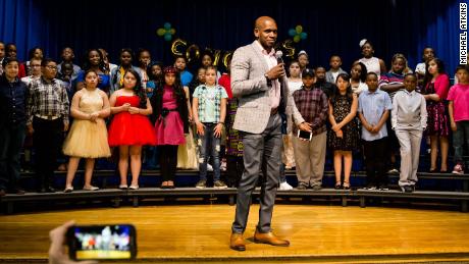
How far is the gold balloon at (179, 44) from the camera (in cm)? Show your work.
Opposite edges: (181, 38), (174, 55)
True span ≈ 31.8 cm
Span in the image = √((181 − 174)² + (55 − 38)²) = 18 px
Focal length ≈ 470 px
Depth = focal length × true span ÷ span in the image = 470 × 31.8 ÷ 18 = 830.3 cm
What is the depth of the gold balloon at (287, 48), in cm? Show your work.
Opposite edges: (288, 38), (288, 57)
True span ≈ 35.2 cm
Span in the image = 57 − 38 = 19 px
Depth = focal length × true span ÷ span in the image = 470 × 35.2 ÷ 19 = 870.7 cm
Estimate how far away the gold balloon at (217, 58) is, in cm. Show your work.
Opposite edges: (217, 49), (216, 66)
True span ≈ 30.2 cm
Span in the image = √((217 − 216)² + (66 − 49)²) = 17 px
Depth = focal length × true span ÷ span in the image = 470 × 30.2 ÷ 17 = 834.9 cm
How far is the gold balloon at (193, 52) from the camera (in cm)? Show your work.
Opposite edges: (192, 43), (192, 61)
True span ≈ 32.5 cm
Span in the image = 61 − 43 = 18 px
Depth = focal length × true span ÷ span in the image = 470 × 32.5 ÷ 18 = 848.6 cm
